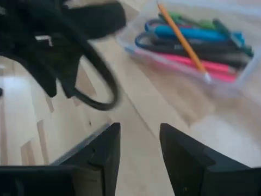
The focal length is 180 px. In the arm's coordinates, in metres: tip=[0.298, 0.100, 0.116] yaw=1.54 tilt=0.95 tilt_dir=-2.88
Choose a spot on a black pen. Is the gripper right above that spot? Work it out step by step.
Black pen: pixel (205, 50)
Going straight down, the gripper lands at: (173, 166)
Gap right in the image ≈ 0.069 m
Gap up in the image ≈ 0.153 m
Image right, in the arm's axes = (cos(yaw), sin(yaw)) = (cos(1.54), sin(1.54)) = (0.031, 1.000)
Image up, in the arm's axes = (-sin(yaw), cos(yaw)) = (-1.000, 0.031)
Move = gap right * image right + gap up * image up = 0.069 * (0.031, 1.000) + 0.153 * (-1.000, 0.031) = (-0.151, 0.074) m
Target = tip + move = (0.298, 0.100) + (-0.151, 0.074) = (0.147, 0.174) m
Distance to move = sqrt((-0.151)^2 + 0.074^2) = 0.168 m
Lined up (within 0.02 m)? 0.168 >= 0.02, so no
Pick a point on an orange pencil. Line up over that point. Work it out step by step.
Orange pencil: pixel (183, 37)
Going straight down, the gripper lands at: (173, 166)
Gap right in the image ≈ 0.044 m
Gap up in the image ≈ 0.179 m
Image right, in the arm's axes = (cos(yaw), sin(yaw)) = (cos(1.54), sin(1.54)) = (0.031, 1.000)
Image up, in the arm's axes = (-sin(yaw), cos(yaw)) = (-1.000, 0.031)
Move = gap right * image right + gap up * image up = 0.044 * (0.031, 1.000) + 0.179 * (-1.000, 0.031) = (-0.178, 0.050) m
Target = tip + move = (0.298, 0.100) + (-0.178, 0.050) = (0.120, 0.150) m
Distance to move = sqrt((-0.178)^2 + 0.050^2) = 0.185 m
Already lined up (within 0.02 m)? 0.185 >= 0.02, so no
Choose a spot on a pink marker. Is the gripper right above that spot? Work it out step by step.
Pink marker: pixel (205, 64)
Going straight down, the gripper lands at: (173, 166)
Gap right in the image ≈ 0.064 m
Gap up in the image ≈ 0.129 m
Image right, in the arm's axes = (cos(yaw), sin(yaw)) = (cos(1.54), sin(1.54)) = (0.031, 1.000)
Image up, in the arm's axes = (-sin(yaw), cos(yaw)) = (-1.000, 0.031)
Move = gap right * image right + gap up * image up = 0.064 * (0.031, 1.000) + 0.129 * (-1.000, 0.031) = (-0.127, 0.068) m
Target = tip + move = (0.298, 0.100) + (-0.127, 0.068) = (0.171, 0.168) m
Distance to move = sqrt((-0.127)^2 + 0.068^2) = 0.144 m
Lined up (within 0.02 m)? 0.144 >= 0.02, so no
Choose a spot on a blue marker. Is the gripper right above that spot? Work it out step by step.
Blue marker: pixel (194, 33)
Going straight down, the gripper lands at: (173, 166)
Gap right in the image ≈ 0.062 m
Gap up in the image ≈ 0.187 m
Image right, in the arm's axes = (cos(yaw), sin(yaw)) = (cos(1.54), sin(1.54)) = (0.031, 1.000)
Image up, in the arm's axes = (-sin(yaw), cos(yaw)) = (-1.000, 0.031)
Move = gap right * image right + gap up * image up = 0.062 * (0.031, 1.000) + 0.187 * (-1.000, 0.031) = (-0.185, 0.068) m
Target = tip + move = (0.298, 0.100) + (-0.185, 0.068) = (0.113, 0.168) m
Distance to move = sqrt((-0.185)^2 + 0.068^2) = 0.197 m
Lined up (within 0.02 m)? 0.197 >= 0.02, so no
